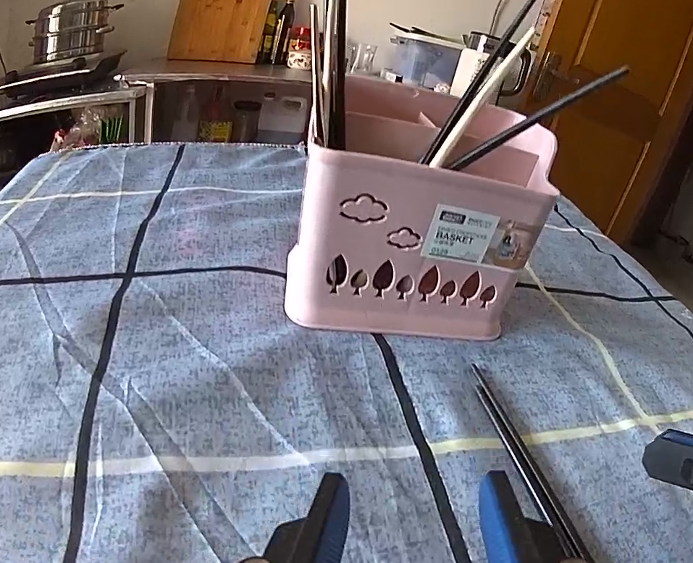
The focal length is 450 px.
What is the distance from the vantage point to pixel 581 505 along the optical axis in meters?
0.181

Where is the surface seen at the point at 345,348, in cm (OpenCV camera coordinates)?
(-0.1, 3.8, 25.6)

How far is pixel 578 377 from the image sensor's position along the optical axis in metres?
0.268

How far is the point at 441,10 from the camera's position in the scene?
1429 mm

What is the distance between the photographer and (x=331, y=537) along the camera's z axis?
88 mm

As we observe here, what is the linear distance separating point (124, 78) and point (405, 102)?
3.301 ft

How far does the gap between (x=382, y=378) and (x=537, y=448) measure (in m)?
0.094

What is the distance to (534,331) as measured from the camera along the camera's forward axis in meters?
0.304

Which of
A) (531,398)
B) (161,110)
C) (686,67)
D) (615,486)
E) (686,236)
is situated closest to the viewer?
(615,486)

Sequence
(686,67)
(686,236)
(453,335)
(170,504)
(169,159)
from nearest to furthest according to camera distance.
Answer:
(170,504)
(453,335)
(169,159)
(686,67)
(686,236)

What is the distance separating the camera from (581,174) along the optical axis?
1.534 metres

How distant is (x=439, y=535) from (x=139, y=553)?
125 millimetres

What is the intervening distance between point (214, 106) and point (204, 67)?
0.223 m

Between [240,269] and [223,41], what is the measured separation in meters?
1.334

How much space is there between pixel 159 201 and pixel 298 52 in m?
1.178

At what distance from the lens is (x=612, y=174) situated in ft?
5.096

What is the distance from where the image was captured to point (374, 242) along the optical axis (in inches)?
9.82

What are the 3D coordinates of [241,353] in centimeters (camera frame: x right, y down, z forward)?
(-5.7, 3.7, 23.5)

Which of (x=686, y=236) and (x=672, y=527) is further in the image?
(x=686, y=236)

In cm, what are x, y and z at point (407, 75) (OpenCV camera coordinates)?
(17.8, -70.5, 139.1)

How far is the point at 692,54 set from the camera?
124.8cm

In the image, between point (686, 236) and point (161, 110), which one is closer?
point (161, 110)
